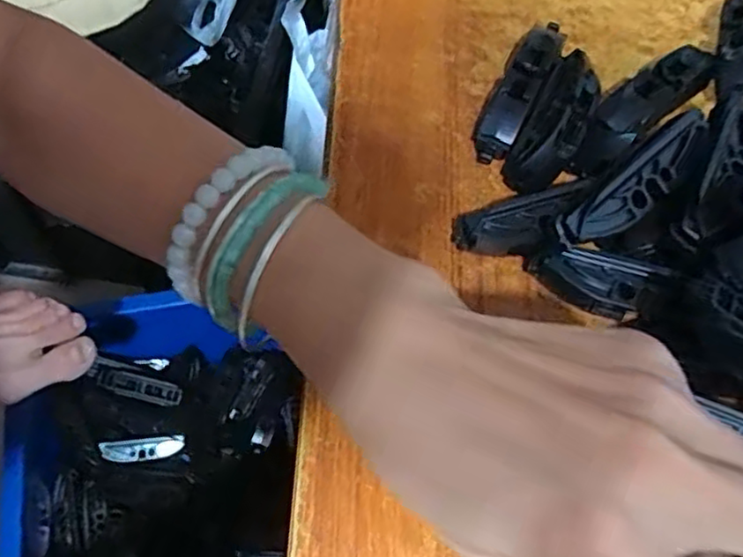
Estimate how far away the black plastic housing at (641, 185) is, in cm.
24.1
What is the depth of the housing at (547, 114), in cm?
28.1
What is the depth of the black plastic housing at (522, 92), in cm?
29.4
